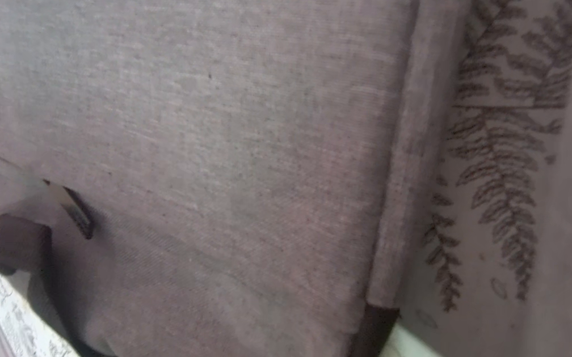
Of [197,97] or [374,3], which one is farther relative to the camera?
[197,97]

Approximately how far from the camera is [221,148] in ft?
0.334

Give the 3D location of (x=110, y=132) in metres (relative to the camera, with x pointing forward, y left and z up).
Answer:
(0.136, 0.056, 0.013)

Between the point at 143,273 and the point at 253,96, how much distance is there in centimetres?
9.0

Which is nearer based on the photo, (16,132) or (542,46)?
(542,46)

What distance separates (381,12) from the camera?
7.3cm

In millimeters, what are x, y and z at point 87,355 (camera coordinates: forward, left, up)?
(216, 106, -90)

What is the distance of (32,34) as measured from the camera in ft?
0.551

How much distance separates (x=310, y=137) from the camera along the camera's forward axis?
8.7cm

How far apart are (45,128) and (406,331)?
0.159 meters

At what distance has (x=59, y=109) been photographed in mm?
160

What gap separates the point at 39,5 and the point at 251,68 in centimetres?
11.2

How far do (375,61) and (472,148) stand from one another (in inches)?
1.31

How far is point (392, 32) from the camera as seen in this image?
0.073m

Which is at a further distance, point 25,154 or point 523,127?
point 25,154

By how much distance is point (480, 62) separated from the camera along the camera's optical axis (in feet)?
0.271

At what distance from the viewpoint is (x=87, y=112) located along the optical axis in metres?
0.145

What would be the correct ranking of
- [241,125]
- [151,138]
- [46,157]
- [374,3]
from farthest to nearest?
[46,157]
[151,138]
[241,125]
[374,3]

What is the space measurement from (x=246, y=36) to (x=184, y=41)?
0.071 ft

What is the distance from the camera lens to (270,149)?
0.306ft

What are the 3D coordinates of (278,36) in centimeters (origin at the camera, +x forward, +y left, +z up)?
(8.6, 0.1, 2.9)

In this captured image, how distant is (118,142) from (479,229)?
0.113 meters

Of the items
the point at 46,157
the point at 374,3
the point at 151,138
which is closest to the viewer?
the point at 374,3
